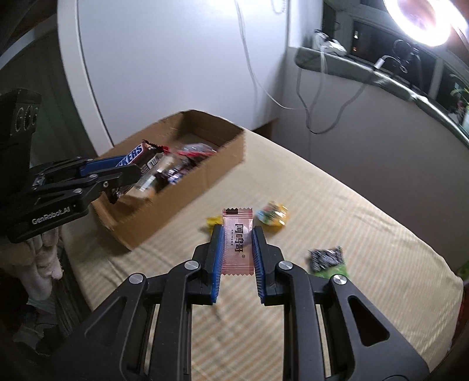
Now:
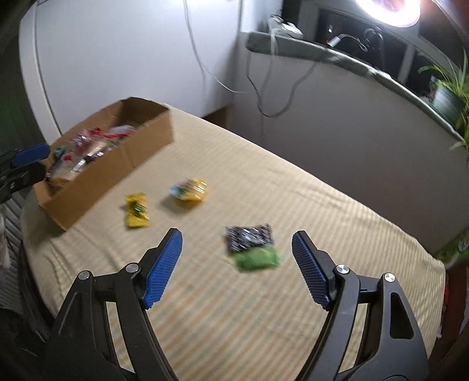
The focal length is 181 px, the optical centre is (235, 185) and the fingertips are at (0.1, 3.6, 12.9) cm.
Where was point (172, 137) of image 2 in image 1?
[242, 157]
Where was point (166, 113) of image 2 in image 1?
[242, 134]
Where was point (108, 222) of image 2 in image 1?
[188, 244]
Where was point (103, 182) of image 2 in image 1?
[178, 202]
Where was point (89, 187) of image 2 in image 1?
[164, 206]
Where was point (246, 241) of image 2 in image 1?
[325, 262]
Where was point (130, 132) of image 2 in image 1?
[210, 153]
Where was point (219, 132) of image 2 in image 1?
[287, 154]
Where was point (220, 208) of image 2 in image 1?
[300, 232]
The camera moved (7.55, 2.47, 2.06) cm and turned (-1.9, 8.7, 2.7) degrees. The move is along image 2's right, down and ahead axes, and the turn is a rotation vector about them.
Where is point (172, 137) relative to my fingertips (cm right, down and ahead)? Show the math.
Match in image 1: (242, 157)
Lens distortion: too large to triangulate
Depth ≈ 30.6 cm
Right of the camera ≈ -11.5 cm
Down from the camera ≈ -8.6 cm
From the fingertips = (right, down, depth) − fingertips = (-11.5, -8.6, 30.6) − (0.1, 3.6, 12.9) = (-11.6, -12.2, 17.7) cm
Would the fingertips close on that exact spot? no
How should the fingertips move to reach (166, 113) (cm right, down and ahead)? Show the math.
Match in image 1: (242, 134)
Lens distortion: too large to triangulate
Depth ≈ 26.0 cm
Right of the camera ≈ -11.2 cm
Down from the camera ≈ -11.5 cm
From the fingertips = (right, down, depth) − fingertips = (-11.2, -11.5, 26.0) − (0.1, 3.6, 12.9) = (-11.3, -15.1, 13.1) cm
Would the fingertips close on that exact spot? no
